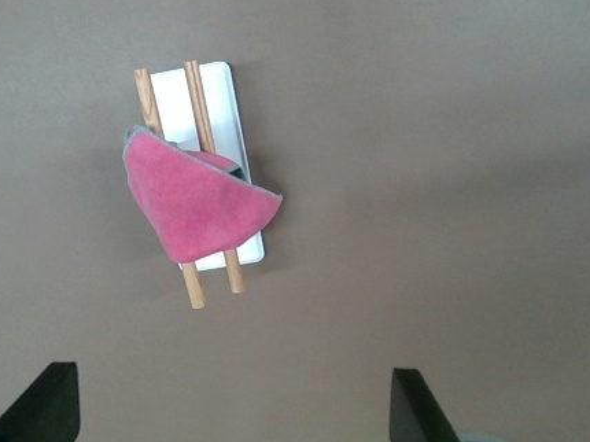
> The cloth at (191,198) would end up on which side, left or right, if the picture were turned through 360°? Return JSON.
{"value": "left"}
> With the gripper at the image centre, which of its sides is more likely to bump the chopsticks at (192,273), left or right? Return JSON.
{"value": "left"}
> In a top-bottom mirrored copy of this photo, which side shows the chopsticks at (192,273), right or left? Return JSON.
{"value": "left"}
